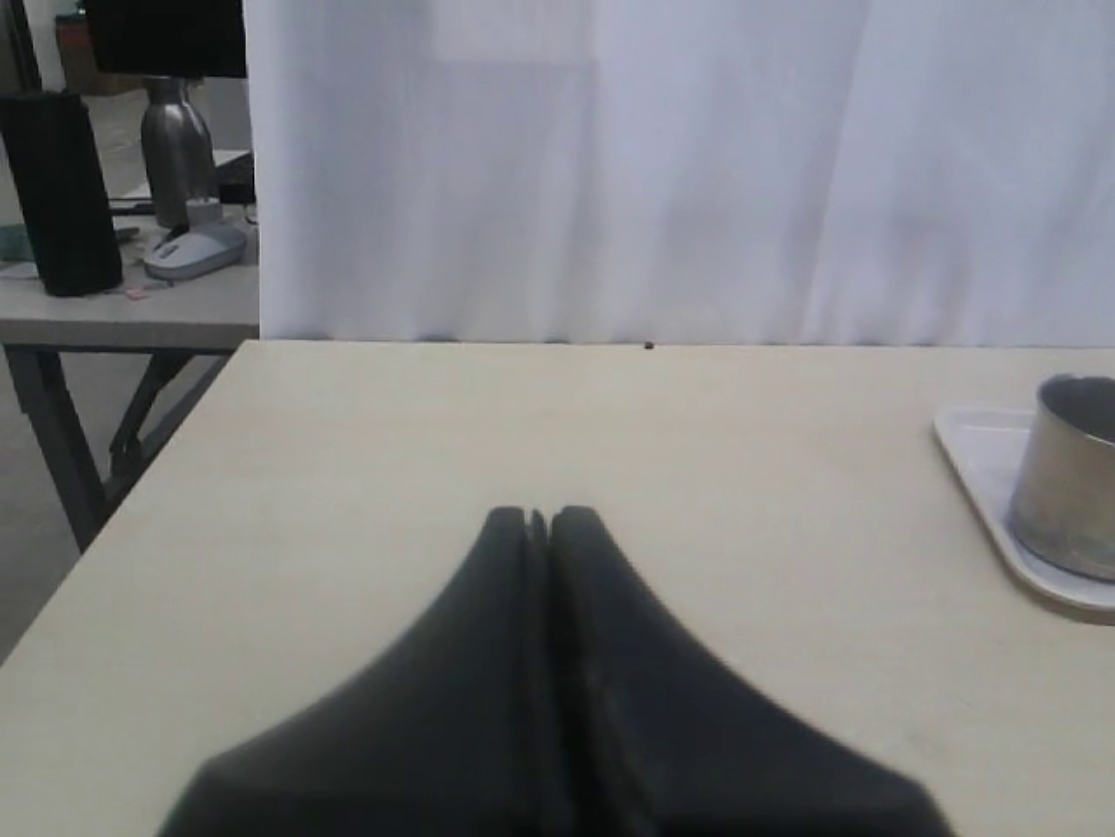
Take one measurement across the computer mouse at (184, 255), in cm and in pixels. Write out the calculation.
Actual span: about 10.8 cm
Edge pixels: (145, 269), (246, 235)
Span in pixels = sqrt((246 - 145)^2 + (269 - 235)^2) = 107 px
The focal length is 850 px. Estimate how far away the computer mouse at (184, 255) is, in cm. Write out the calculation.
Depth = focal length * actual span / span in pixels = 850 * 10.8 / 107 = 85.8 cm
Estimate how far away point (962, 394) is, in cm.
62.1
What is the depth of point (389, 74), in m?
0.583
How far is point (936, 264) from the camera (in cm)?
66.0
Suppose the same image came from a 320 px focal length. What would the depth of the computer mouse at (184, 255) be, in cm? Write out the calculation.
Depth = focal length * actual span / span in pixels = 320 * 10.8 / 107 = 32.3 cm
